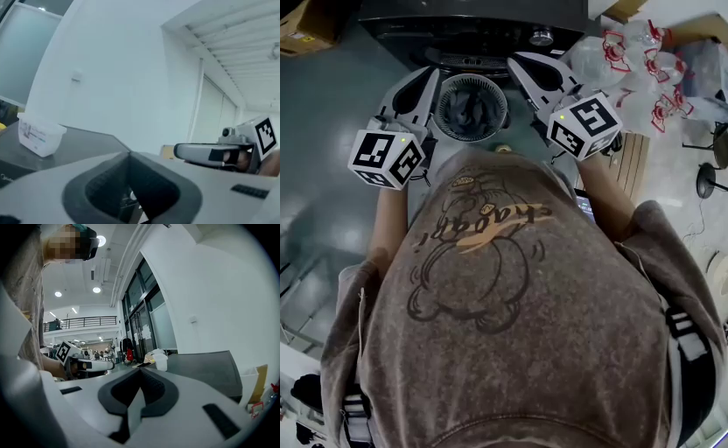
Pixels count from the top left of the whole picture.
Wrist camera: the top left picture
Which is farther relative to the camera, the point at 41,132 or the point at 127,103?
the point at 127,103

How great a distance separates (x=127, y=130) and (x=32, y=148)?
110.3cm

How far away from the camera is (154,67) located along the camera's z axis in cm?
145.1

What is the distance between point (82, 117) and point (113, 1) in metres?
1.416

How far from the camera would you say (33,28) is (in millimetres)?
855

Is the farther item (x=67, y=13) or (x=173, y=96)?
(x=173, y=96)

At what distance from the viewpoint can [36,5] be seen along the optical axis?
31.62 inches

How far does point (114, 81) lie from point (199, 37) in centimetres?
181.4

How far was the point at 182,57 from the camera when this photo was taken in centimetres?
175.0

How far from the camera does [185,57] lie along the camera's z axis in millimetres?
1798

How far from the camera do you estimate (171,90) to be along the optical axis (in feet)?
5.482

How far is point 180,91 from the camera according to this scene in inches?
70.64

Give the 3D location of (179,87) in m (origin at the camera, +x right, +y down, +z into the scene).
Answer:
(0.634, -0.382, 1.770)

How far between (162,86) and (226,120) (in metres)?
3.349

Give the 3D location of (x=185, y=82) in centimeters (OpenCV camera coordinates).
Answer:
(77.8, -47.9, 185.4)

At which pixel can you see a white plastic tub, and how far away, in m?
[40,134], 0.259 m

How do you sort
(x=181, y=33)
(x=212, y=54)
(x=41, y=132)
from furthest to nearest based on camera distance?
(x=212, y=54) > (x=181, y=33) > (x=41, y=132)

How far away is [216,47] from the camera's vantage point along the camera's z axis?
186.8 centimetres
